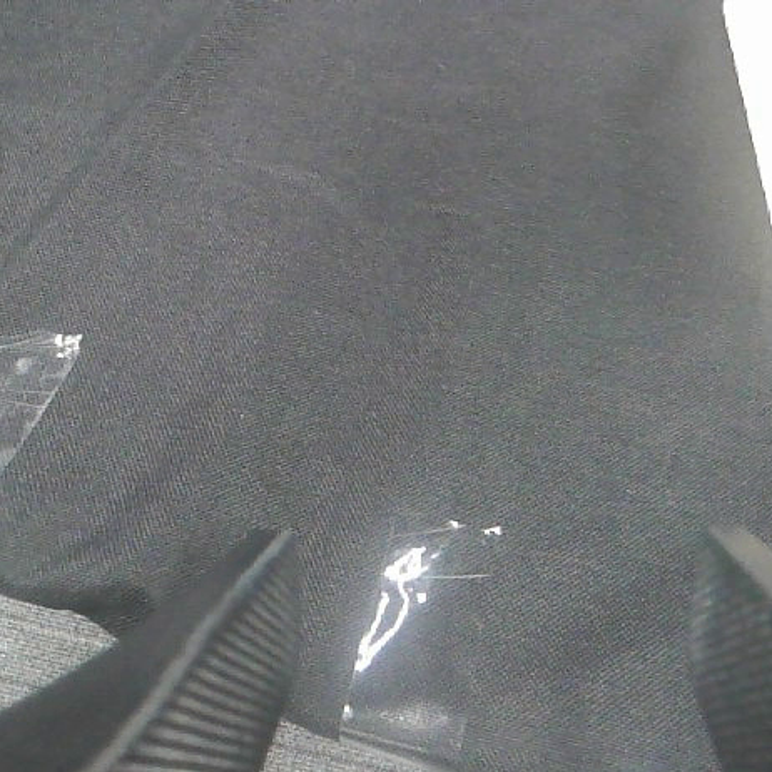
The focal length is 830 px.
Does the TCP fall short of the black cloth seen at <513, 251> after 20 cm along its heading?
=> Yes
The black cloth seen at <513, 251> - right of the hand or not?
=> Yes
